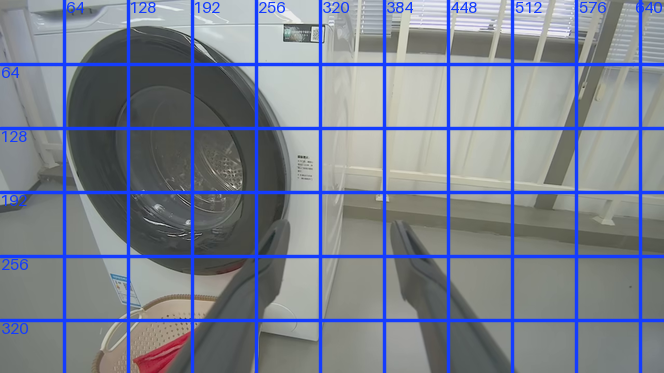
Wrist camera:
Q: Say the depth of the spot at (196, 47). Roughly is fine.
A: 0.4 m
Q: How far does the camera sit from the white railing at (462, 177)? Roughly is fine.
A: 1.3 m
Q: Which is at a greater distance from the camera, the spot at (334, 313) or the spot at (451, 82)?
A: The spot at (451, 82)
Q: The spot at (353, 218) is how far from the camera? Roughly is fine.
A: 1.3 m
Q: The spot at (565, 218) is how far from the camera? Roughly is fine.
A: 1.3 m
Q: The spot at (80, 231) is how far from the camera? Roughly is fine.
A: 1.2 m
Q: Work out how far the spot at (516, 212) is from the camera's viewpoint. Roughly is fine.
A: 1.4 m
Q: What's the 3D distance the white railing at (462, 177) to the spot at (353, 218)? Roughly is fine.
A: 0.6 m
